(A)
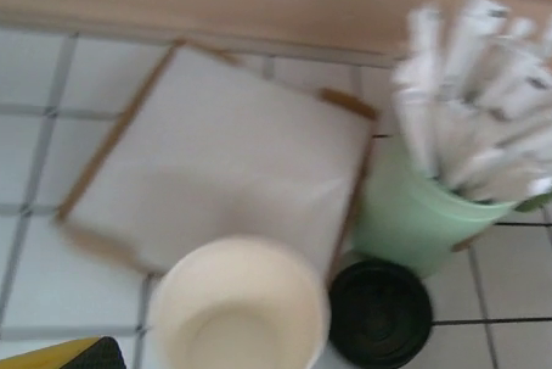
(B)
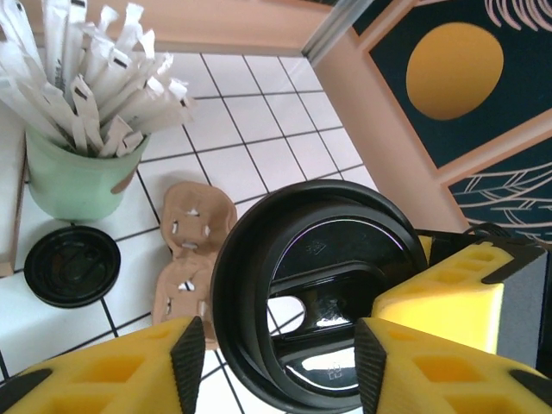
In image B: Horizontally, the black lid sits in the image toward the left.
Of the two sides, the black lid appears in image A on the right.
